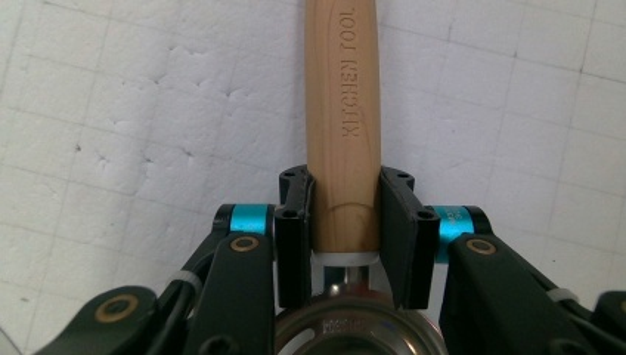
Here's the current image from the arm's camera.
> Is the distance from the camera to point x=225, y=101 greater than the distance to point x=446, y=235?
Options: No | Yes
Yes
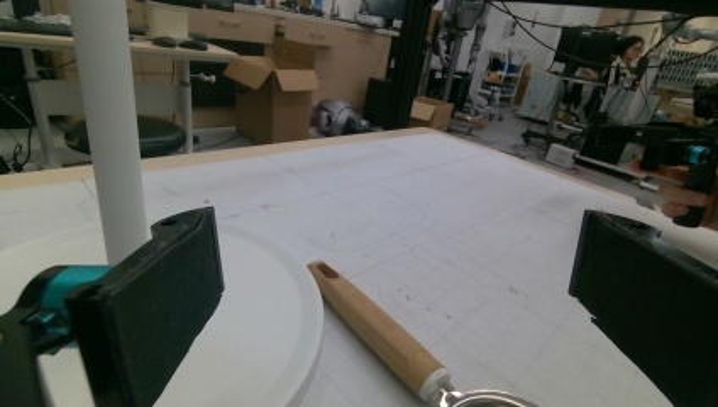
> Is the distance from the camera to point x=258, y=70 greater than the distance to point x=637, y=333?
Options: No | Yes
Yes
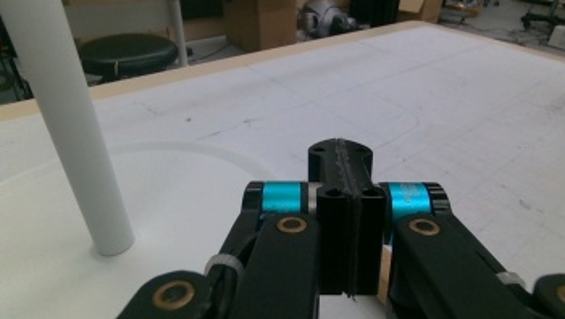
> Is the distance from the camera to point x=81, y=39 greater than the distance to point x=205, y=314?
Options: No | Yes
Yes
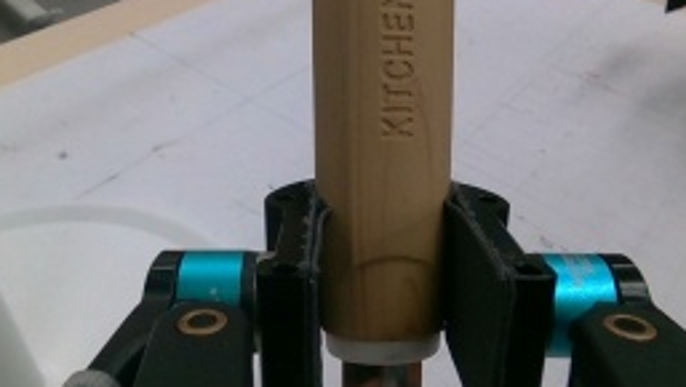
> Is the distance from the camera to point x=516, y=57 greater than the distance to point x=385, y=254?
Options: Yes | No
Yes
